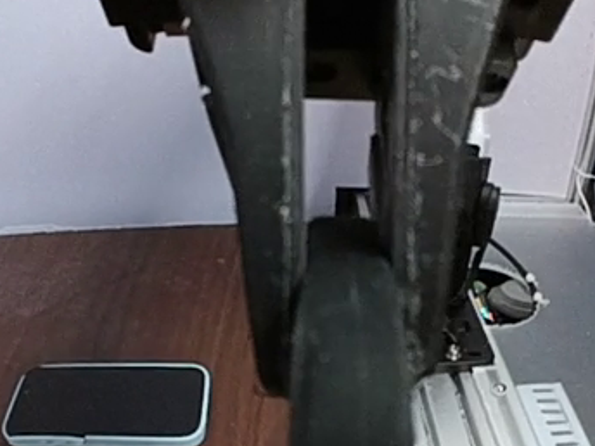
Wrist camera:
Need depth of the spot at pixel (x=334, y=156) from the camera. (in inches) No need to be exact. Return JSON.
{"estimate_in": 27}
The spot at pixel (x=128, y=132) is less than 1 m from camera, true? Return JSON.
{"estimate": true}
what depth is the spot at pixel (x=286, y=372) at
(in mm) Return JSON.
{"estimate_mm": 76}
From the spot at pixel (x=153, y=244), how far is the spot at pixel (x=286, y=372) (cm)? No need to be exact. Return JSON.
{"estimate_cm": 55}
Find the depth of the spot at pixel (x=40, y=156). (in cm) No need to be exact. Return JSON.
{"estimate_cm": 66}
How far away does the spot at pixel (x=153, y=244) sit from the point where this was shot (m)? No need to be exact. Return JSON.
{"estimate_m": 0.61}
